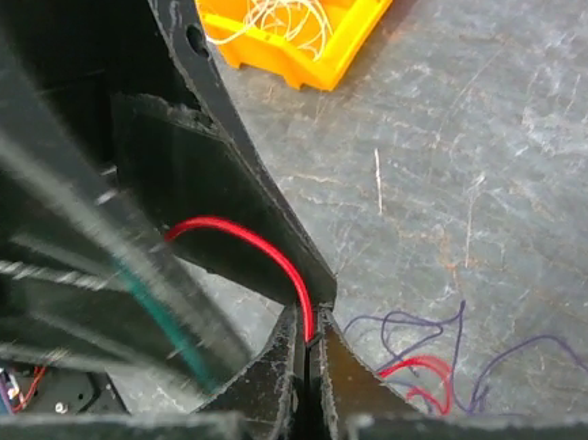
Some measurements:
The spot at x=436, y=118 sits 48.8 cm from the camera.
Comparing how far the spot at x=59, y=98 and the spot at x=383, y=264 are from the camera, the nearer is the spot at x=59, y=98.
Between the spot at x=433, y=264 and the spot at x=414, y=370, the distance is 8.8 cm.
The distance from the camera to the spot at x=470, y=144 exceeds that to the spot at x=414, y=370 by 6.3 cm.
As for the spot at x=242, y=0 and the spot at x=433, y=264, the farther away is the spot at x=242, y=0.
